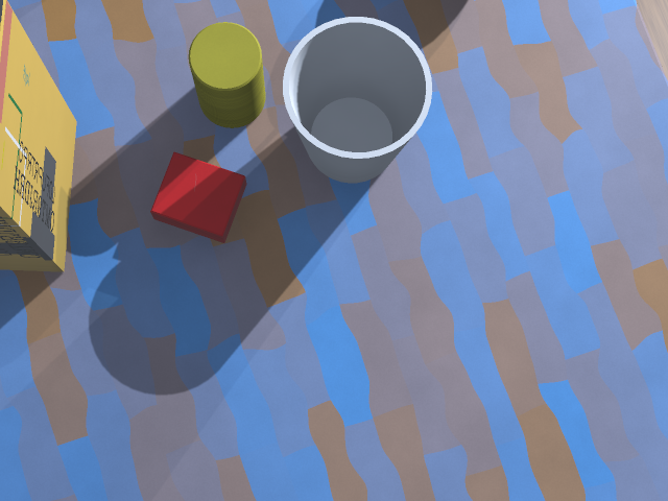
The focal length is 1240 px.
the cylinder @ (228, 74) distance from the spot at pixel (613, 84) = 218 mm
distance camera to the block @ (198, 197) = 644 mm
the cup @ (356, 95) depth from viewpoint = 670 mm
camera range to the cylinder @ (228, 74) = 614 mm
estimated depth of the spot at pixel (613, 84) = 682 mm
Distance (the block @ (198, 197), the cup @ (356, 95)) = 103 mm
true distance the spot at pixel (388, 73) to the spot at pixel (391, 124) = 41 mm
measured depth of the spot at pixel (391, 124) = 667 mm
